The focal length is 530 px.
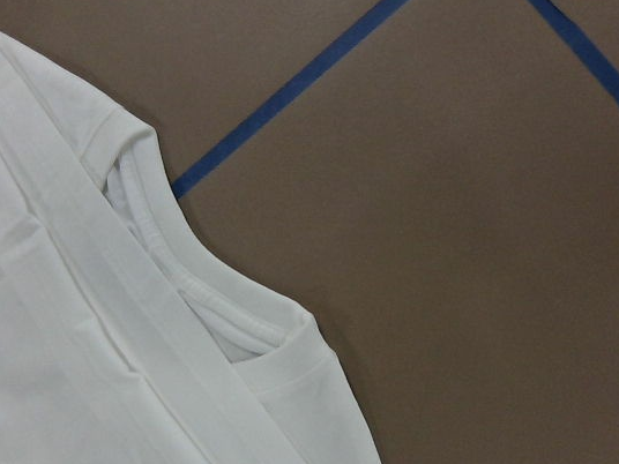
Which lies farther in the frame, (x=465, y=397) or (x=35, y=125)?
(x=35, y=125)

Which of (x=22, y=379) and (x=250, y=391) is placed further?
(x=22, y=379)

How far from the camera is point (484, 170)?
277 millimetres

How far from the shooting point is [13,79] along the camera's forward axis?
33.4 cm

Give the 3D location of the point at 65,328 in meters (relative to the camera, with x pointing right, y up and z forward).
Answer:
(-0.147, -0.058, 0.328)

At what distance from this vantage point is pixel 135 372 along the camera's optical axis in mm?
321

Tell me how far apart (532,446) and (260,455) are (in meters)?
0.149

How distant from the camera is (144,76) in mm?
319

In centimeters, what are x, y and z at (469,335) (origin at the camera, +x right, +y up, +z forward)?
(8.5, -5.5, 28.3)

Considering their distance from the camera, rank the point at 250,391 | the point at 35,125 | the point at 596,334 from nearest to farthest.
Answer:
the point at 596,334 < the point at 250,391 < the point at 35,125

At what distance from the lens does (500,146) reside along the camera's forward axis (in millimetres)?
275

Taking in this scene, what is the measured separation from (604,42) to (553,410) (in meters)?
0.191

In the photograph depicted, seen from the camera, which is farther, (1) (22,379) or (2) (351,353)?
(1) (22,379)

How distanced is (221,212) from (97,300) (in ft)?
0.303

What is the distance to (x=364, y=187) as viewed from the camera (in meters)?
0.292

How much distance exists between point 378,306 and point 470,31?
0.155 metres

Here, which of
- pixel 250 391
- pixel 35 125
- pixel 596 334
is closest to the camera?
pixel 596 334

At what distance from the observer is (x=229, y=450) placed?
311 millimetres

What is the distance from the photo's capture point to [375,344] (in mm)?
294

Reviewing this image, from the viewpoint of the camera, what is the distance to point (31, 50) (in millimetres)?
336

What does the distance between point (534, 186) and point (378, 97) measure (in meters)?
0.095

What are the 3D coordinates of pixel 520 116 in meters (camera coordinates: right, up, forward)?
(0.109, 0.060, 0.272)

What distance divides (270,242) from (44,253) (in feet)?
0.460
